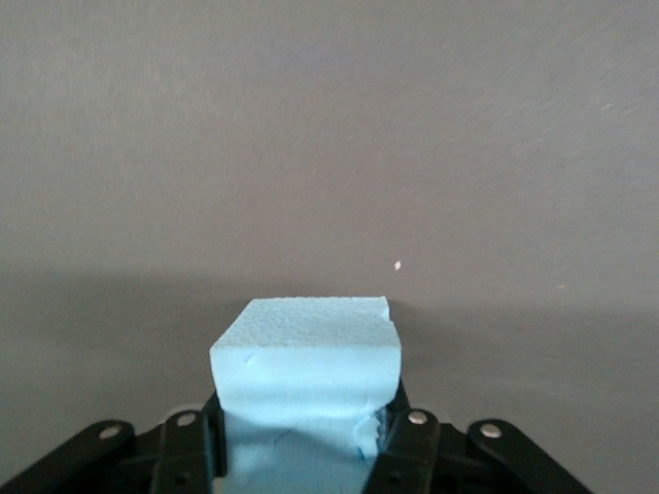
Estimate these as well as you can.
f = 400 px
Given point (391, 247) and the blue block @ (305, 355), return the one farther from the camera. Point (391, 247) is more distant.
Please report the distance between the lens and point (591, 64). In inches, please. It's about 6.7 inches away.
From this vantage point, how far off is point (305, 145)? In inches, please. About 7.1 inches.
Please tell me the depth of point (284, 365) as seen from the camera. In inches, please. Its depth is about 4.8 inches.
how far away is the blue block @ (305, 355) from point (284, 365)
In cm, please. It comes to 0.7 centimeters.
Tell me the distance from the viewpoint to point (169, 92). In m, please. Roughly 0.181 meters from the viewpoint.
